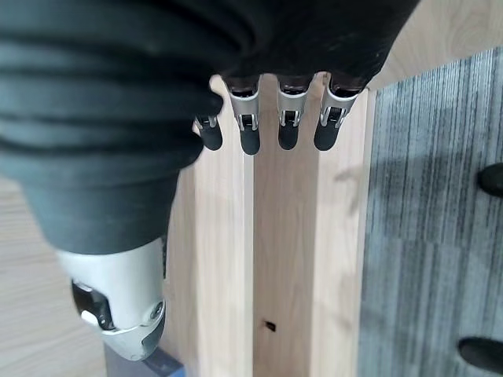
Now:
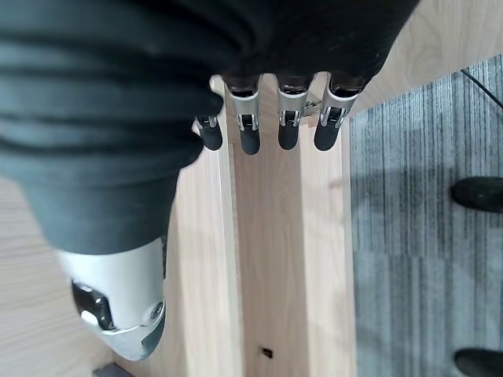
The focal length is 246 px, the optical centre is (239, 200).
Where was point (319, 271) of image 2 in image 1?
[329, 251]
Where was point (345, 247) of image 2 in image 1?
[358, 229]
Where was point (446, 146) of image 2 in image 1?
[478, 128]
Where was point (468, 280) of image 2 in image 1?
[483, 270]
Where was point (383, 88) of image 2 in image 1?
[419, 59]
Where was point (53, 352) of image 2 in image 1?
[64, 309]
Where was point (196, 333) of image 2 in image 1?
[205, 300]
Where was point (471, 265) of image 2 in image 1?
[489, 255]
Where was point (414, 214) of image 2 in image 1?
[435, 199]
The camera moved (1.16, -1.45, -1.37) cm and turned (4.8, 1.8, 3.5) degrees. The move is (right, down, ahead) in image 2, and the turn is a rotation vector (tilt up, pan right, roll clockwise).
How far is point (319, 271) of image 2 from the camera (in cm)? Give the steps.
Same point in image 1: (329, 251)
Lens distortion: small
Without the rotation = (329, 251) rotated by (-4.8, -1.8, -3.5) degrees = (326, 267)
Shift in x = 326 - 319 = 7 px, too small to triangulate
Depth by eye ≈ 63.5 cm
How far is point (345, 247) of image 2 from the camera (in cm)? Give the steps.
Same point in image 1: (358, 229)
Lens distortion: small
Without the rotation = (358, 229) rotated by (-4.8, -1.8, -3.5) degrees = (352, 242)
Shift in x = 352 - 345 = 7 px, too small to triangulate
Depth by eye ≈ 60.9 cm
